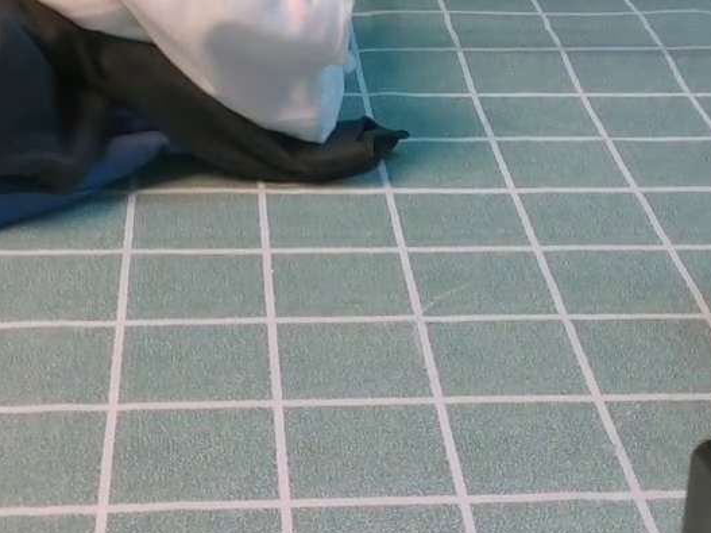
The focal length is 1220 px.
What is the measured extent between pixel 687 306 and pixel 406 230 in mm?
100

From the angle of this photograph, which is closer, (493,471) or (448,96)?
(493,471)

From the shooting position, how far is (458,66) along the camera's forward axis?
0.548m

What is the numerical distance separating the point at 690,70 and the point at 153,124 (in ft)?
0.836

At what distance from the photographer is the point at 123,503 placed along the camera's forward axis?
1.065 ft

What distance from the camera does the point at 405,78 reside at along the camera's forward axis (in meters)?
0.535

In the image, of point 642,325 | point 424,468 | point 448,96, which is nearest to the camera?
point 424,468

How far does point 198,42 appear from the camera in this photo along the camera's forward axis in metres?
0.417

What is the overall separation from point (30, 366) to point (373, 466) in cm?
10.9

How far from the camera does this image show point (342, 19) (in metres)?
0.433

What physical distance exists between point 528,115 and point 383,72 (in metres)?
0.069

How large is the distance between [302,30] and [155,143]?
0.229 ft

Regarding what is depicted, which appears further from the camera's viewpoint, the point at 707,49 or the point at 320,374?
the point at 707,49

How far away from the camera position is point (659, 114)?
0.522 m

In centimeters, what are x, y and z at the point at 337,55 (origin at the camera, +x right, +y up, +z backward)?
(-0.6, 7.6, -43.4)

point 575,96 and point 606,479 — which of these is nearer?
point 606,479

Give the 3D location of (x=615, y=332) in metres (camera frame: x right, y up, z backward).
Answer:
(0.084, -0.021, -0.396)

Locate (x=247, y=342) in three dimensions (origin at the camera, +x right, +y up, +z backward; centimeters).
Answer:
(-3.4, -2.4, -38.2)

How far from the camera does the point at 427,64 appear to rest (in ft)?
1.799

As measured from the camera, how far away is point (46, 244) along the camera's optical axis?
0.418m

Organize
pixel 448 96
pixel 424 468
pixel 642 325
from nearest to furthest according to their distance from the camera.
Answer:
pixel 424 468, pixel 642 325, pixel 448 96

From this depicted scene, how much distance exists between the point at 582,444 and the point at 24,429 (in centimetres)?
15.9

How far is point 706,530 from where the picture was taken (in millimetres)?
112
